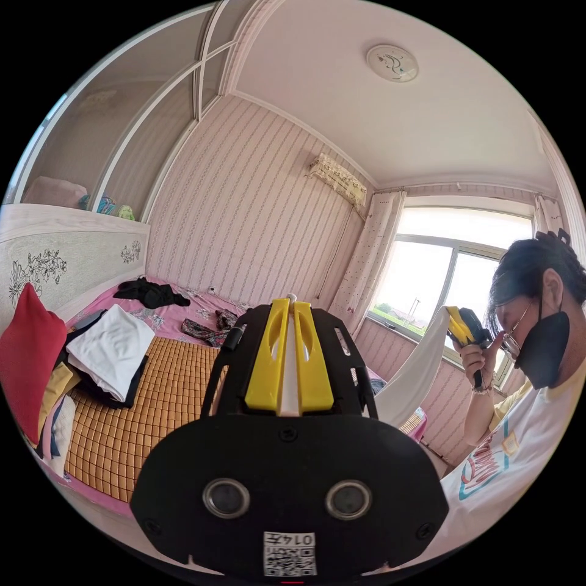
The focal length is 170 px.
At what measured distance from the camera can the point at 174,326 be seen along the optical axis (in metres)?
1.15

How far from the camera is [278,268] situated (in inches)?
98.58

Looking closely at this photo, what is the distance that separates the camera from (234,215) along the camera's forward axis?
6.569 ft

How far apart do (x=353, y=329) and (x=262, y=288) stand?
1516mm

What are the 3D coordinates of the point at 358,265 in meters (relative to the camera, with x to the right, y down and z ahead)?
(1.079, -0.559, 2.820)

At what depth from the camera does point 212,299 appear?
2.00 metres

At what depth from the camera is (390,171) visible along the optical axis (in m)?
2.16

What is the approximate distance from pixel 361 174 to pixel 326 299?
242.0 centimetres

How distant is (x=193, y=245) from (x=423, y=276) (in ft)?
10.67

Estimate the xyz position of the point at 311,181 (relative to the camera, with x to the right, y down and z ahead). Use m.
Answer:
(0.240, -1.743, 2.227)

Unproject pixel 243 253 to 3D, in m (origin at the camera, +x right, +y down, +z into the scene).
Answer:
(-0.705, -0.605, 2.222)

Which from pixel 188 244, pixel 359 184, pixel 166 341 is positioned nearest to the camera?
pixel 166 341

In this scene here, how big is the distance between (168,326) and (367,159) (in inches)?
136.66

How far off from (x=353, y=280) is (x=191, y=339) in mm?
2545

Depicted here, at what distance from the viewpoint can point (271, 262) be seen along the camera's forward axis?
243.1cm

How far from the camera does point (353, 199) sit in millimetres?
2374

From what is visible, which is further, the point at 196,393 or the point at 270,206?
the point at 270,206

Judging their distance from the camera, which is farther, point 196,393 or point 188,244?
point 188,244

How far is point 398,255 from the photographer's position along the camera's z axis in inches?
99.82

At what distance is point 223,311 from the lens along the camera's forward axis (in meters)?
1.63

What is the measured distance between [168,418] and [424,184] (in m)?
3.74

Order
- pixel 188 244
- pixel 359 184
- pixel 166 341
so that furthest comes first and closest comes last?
pixel 359 184, pixel 188 244, pixel 166 341
